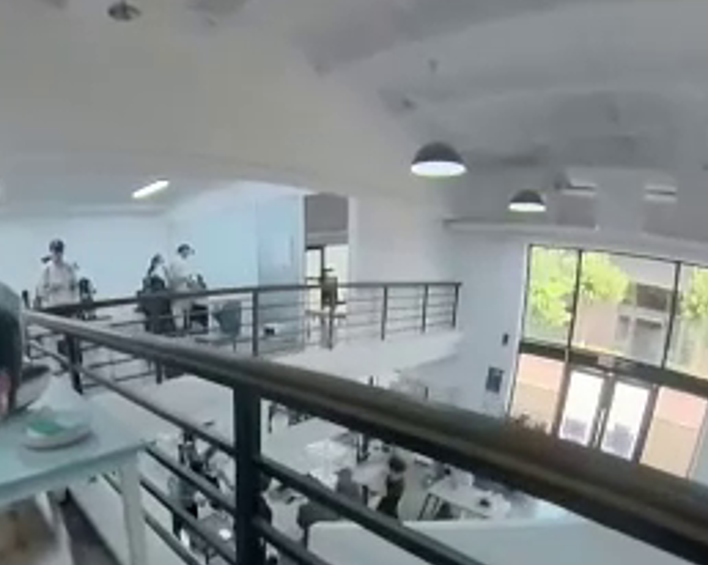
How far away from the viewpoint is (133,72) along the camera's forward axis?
355.5 centimetres

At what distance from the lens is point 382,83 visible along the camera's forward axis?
5.443m

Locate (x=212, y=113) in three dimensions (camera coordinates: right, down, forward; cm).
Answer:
(-131.0, -178.8, 422.7)

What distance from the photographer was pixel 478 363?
8.209 metres

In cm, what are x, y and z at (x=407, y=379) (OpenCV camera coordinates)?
(111.7, 187.8, 850.9)

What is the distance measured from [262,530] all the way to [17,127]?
3.763m

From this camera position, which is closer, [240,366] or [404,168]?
[240,366]

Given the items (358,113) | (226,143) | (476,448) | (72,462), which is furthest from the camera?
(358,113)

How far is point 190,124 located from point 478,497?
20.185ft

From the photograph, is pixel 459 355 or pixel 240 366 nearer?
pixel 240 366

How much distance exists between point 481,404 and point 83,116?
307.01 inches

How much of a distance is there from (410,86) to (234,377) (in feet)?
17.449

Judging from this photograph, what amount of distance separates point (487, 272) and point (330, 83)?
4394 mm

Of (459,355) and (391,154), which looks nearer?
(391,154)

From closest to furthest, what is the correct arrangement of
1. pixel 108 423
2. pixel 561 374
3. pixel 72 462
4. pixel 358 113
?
pixel 72 462, pixel 108 423, pixel 358 113, pixel 561 374

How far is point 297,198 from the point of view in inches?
275.38

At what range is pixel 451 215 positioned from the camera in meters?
7.723

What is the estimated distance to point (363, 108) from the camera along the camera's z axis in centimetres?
577.8

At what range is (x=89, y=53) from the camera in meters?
3.221

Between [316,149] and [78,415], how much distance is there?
4702mm

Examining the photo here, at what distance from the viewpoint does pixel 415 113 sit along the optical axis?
6.118 m

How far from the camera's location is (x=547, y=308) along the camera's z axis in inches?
302.47

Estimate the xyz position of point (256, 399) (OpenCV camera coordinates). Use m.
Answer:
(-0.227, 0.275, 0.966)
